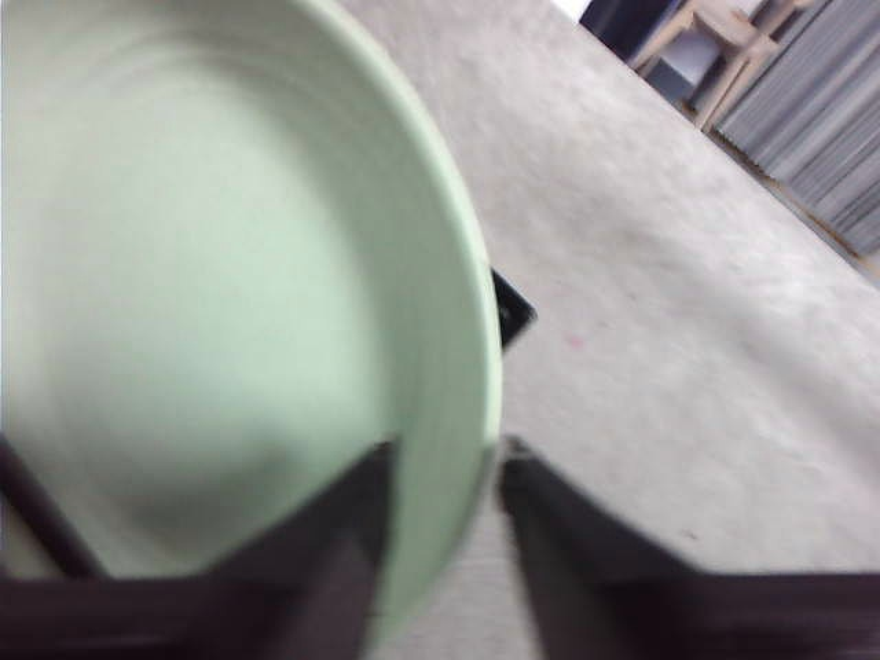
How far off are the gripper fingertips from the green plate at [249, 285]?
approx. 10.1 cm
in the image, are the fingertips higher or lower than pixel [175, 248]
lower
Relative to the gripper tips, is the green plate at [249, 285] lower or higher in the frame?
higher
